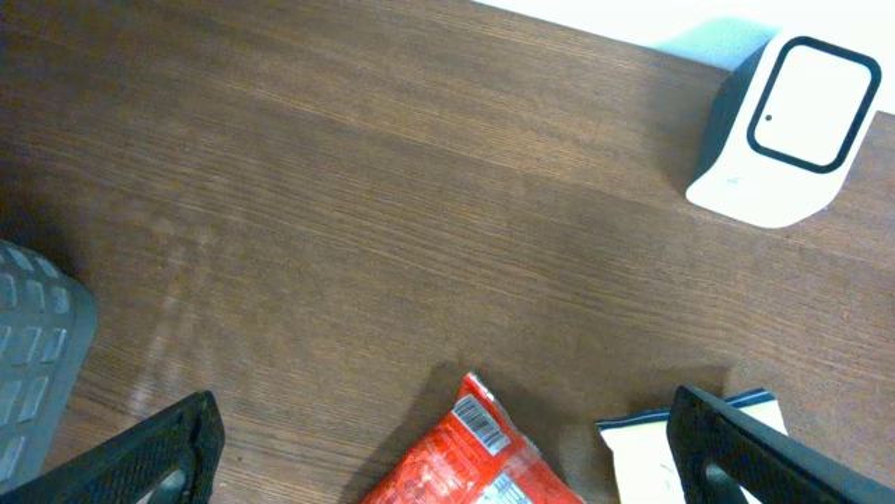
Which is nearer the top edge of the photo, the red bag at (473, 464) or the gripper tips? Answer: The gripper tips are closer to the top edge than the red bag at (473, 464).
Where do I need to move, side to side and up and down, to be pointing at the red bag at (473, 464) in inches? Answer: It needs 0.6 in right and 7.2 in down.
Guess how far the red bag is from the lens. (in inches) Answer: Close to 11.7 in.
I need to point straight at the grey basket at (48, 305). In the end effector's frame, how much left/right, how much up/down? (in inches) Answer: Move the gripper 10.0 in left and 3.3 in down.
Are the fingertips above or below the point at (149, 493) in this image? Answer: The fingertips appear above the point at (149, 493) in the image.
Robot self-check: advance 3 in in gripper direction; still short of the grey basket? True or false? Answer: true
